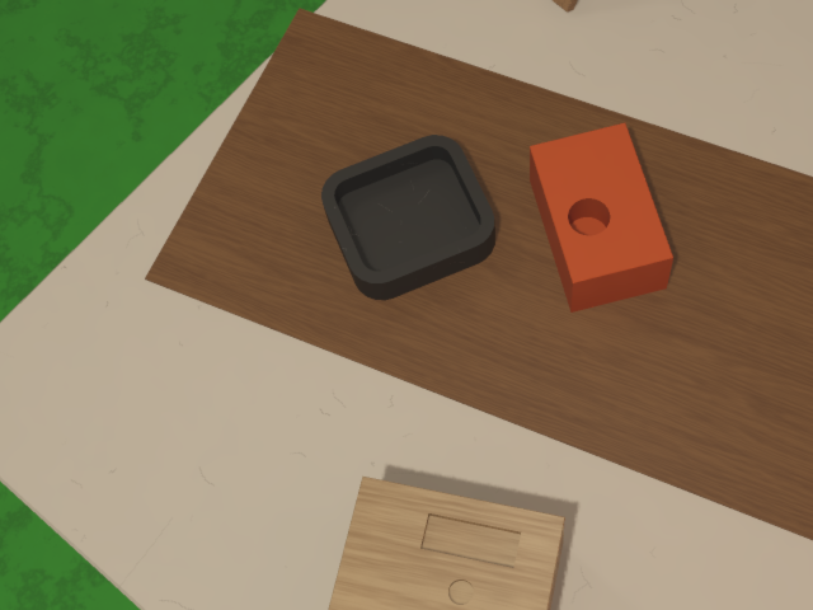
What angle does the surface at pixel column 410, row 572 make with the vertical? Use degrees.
About 90 degrees
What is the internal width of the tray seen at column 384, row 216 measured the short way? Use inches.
About 2.8 inches
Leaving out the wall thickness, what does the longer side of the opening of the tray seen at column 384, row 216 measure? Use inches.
About 3.2 inches
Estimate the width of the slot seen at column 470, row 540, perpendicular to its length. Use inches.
About 0.8 inches
